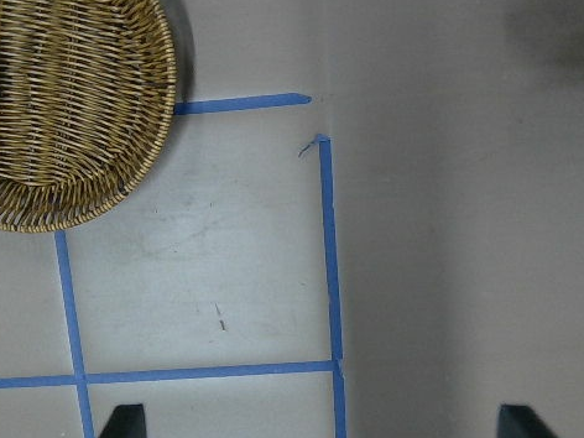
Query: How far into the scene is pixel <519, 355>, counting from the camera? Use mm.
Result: From the viewpoint of this photo, pixel <519, 355> is 505 mm away.
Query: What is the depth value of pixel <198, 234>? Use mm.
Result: From the viewpoint of this photo, pixel <198, 234> is 487 mm away.
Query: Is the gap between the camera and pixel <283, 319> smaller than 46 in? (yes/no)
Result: yes
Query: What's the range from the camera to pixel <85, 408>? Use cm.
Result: Pixel <85, 408> lies at roughly 51.2 cm from the camera.
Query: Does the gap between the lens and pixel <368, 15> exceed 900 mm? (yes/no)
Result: no
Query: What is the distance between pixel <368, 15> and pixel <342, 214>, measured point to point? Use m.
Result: The distance of pixel <368, 15> from pixel <342, 214> is about 0.161 m.
